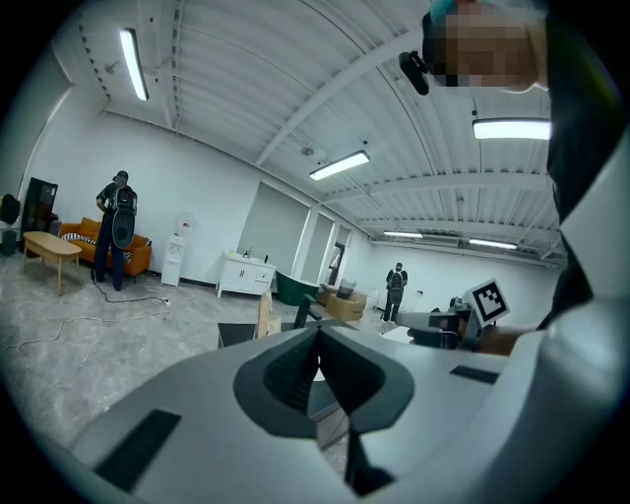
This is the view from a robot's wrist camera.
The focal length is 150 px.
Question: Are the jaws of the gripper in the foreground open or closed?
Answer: The jaws appear to meet or nearly meet at their tips, so the gripper seems to be closed or almost closed.

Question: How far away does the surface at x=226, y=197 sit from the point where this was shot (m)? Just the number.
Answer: 2.61

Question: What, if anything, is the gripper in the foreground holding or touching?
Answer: The gripper does not appear to be holding anything.

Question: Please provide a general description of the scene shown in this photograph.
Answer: The photograph shows a large indoor room with white walls, a white ribbed ceiling and bright strip lights, seen through a wide-angle lens. Several people are present, including two standing further back, and the furnishings include an orange sofa, a light wooden table and a white cabinet. Parts of a gripper fill the foreground, and a black-and-white square marker is visible on the right.

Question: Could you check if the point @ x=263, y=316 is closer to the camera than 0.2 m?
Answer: No

